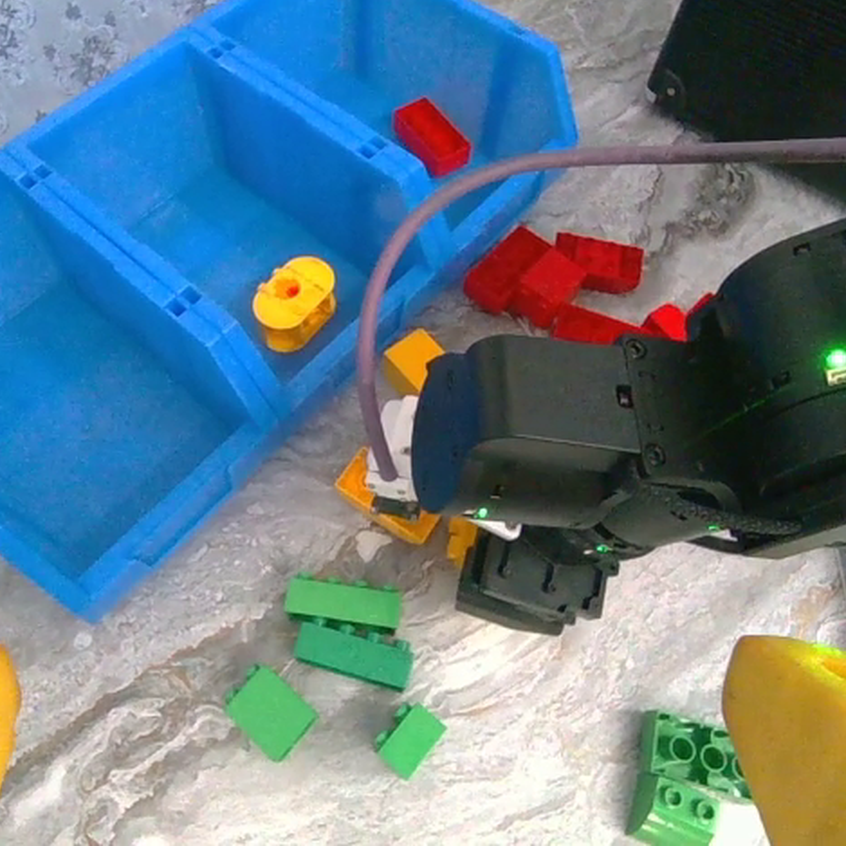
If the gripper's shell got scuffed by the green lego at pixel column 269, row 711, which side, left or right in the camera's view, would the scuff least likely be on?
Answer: Right.
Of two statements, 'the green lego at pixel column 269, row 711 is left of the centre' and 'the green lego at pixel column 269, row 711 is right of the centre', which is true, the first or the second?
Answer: The first.
